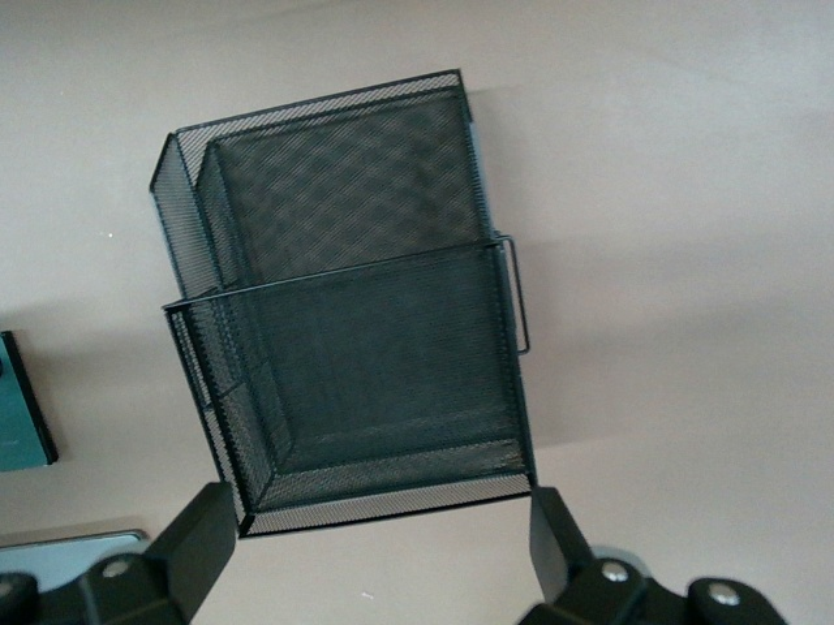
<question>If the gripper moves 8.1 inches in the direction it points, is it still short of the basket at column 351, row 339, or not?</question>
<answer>Yes.</answer>
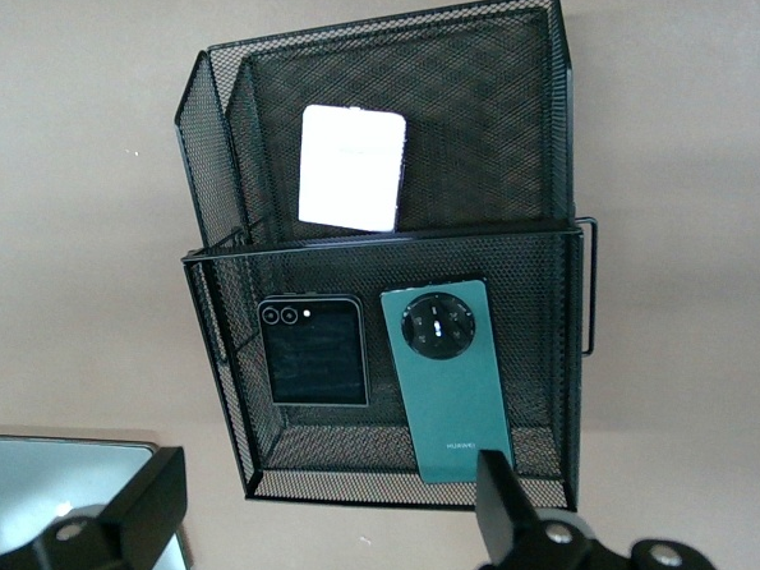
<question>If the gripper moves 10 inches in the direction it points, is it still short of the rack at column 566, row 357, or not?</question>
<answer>No.</answer>
